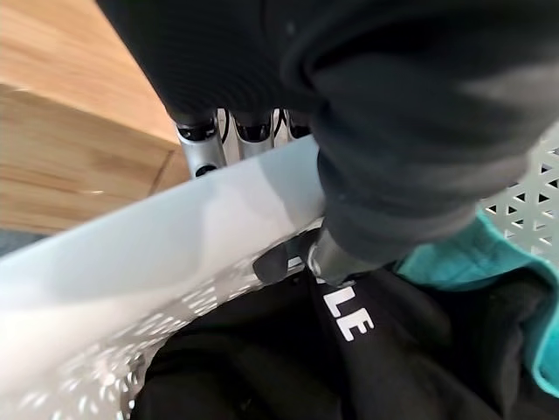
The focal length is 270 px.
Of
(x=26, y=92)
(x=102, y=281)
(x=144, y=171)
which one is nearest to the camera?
(x=102, y=281)

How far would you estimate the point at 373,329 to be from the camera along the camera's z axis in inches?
6.12

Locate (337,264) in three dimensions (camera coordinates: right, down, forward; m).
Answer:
(0.019, 0.014, 0.098)

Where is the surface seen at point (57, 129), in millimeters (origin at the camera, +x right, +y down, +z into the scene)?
(-277, -116, 332)

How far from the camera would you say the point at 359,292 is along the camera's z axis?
166 mm

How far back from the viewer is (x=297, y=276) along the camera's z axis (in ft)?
0.557

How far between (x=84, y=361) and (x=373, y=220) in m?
0.098

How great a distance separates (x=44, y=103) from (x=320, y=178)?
368 mm

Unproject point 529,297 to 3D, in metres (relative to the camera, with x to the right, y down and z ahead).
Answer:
(0.134, 0.040, 0.150)

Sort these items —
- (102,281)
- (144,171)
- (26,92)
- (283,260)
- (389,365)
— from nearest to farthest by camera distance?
(102,281), (283,260), (389,365), (26,92), (144,171)

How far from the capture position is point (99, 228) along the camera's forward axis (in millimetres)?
59

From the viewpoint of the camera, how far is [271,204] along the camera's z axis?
0.075 m

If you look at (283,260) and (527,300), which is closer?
(283,260)

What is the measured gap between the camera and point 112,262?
6.0 centimetres

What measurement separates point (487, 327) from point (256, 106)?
0.580 feet

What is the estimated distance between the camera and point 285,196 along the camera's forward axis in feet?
0.249

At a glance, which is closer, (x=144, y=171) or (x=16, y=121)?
(x=16, y=121)

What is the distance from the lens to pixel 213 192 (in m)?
0.068

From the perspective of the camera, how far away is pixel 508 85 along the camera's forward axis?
0.125ft

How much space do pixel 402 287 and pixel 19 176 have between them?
550 mm

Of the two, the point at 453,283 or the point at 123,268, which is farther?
the point at 453,283

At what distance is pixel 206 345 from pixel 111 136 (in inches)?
12.50

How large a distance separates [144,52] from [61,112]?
0.357m
